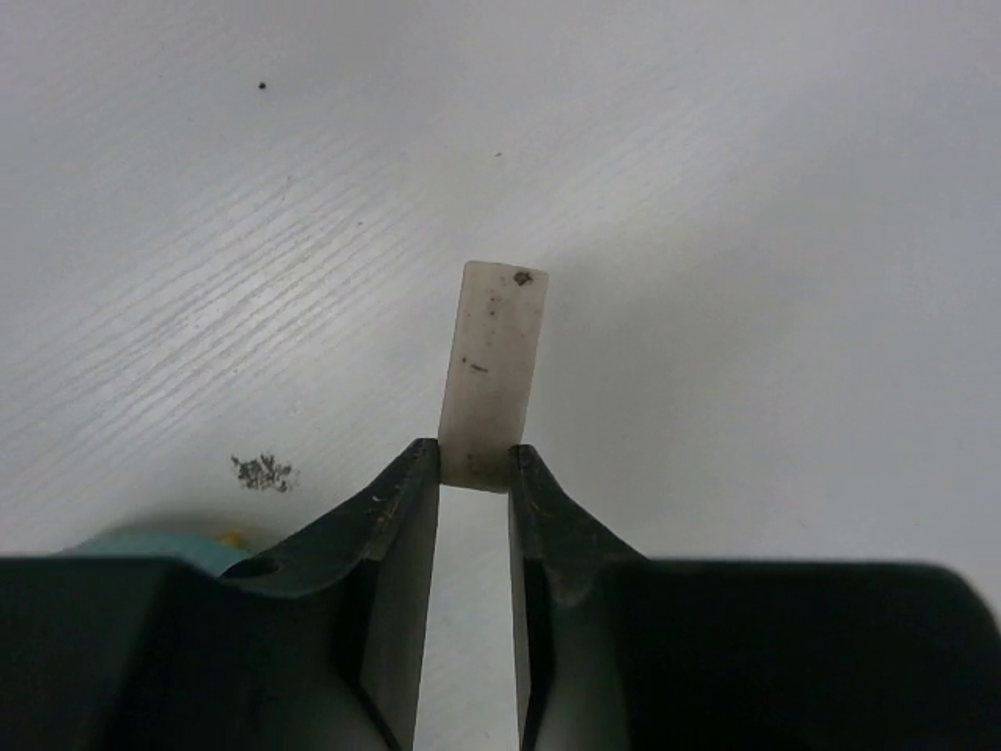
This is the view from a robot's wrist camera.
How long is the small white rectangular eraser physically in centimeters?

5.2 cm

Ignore everything else; how wide is the small white rectangular eraser in centimeters?

1.9 cm

From where this photo was taken, how far away is the small white rectangular eraser in centimeters?

14.1 cm

